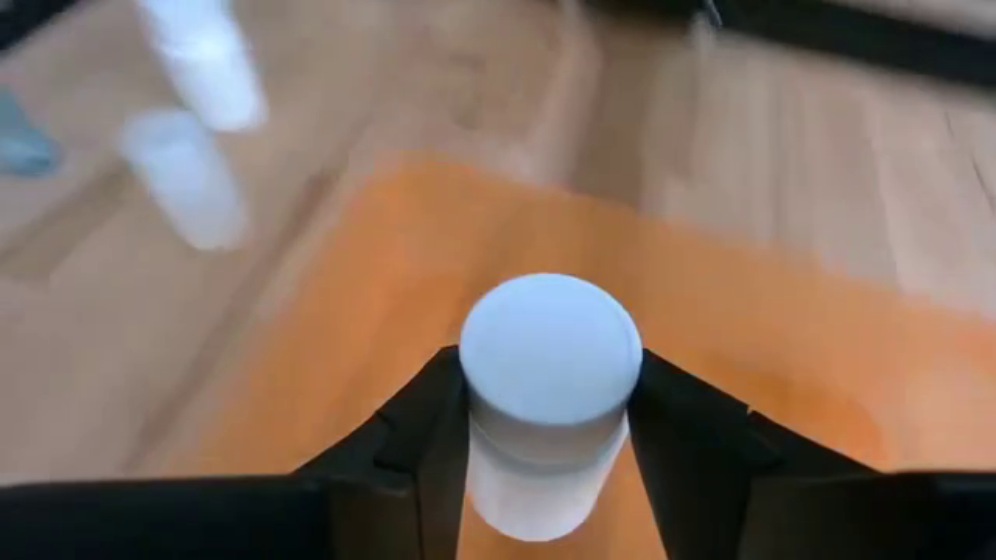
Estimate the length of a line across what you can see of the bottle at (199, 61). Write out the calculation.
Physical size ≈ 4.1 cm
Endpoints: (169, 75), (245, 42)
Size in the image = √((245 - 169)² + (75 - 42)²) = 83 px
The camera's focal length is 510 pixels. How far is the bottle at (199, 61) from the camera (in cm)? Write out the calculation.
Distance from the camera = focal length · physical size / size in the image = 510 · 4.1 / 83 = 25.2 cm
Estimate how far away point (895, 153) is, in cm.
34.3
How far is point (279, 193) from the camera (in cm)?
27.0
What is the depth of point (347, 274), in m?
0.245
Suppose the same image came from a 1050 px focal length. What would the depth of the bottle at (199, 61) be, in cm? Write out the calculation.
Distance from the camera = focal length · physical size / size in the image = 1050 · 4.1 / 83 = 51.9 cm
